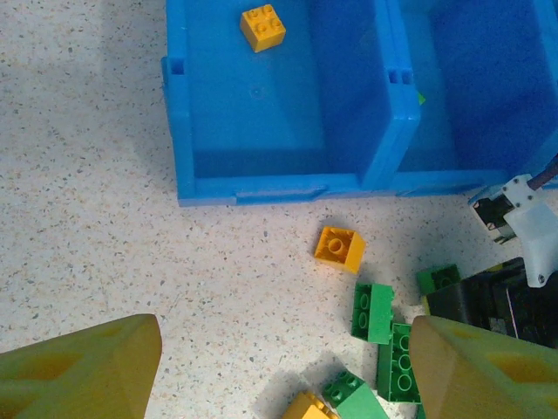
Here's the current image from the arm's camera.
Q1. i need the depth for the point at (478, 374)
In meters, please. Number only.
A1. 0.062

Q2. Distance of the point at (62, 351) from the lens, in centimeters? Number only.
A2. 7.0

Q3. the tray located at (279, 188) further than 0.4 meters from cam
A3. no

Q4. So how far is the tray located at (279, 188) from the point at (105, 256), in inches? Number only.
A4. 5.8

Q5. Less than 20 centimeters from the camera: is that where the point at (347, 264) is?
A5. no

